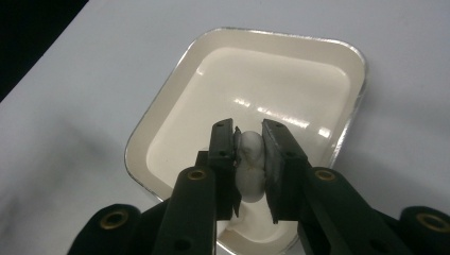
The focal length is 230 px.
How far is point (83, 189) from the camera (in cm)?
21.9
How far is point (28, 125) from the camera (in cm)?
31.3
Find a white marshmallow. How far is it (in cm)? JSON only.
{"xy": [249, 171], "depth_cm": 9.3}
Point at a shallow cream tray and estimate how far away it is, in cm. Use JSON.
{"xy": [276, 80], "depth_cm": 18.3}
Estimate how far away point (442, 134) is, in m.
0.13
